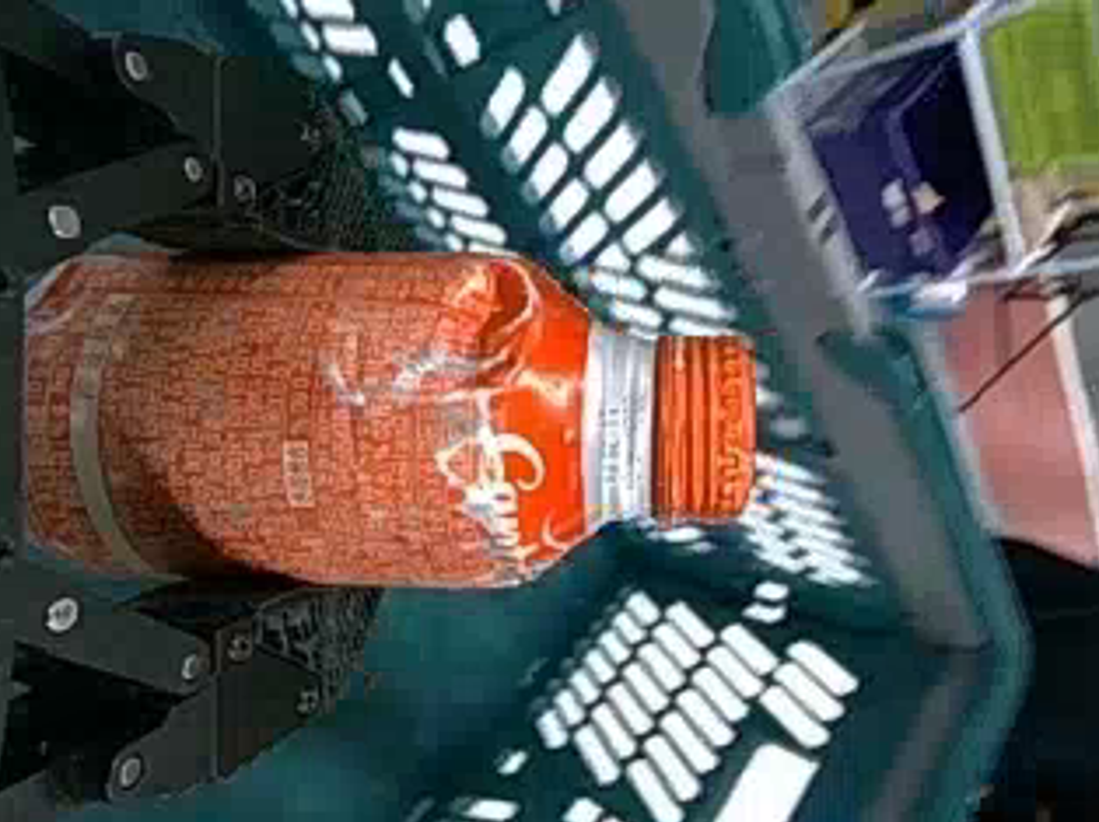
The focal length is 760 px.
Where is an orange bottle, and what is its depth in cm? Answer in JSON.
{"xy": [372, 421], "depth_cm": 12.6}
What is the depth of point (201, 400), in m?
0.132
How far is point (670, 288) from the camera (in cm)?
27.3
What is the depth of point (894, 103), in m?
1.457
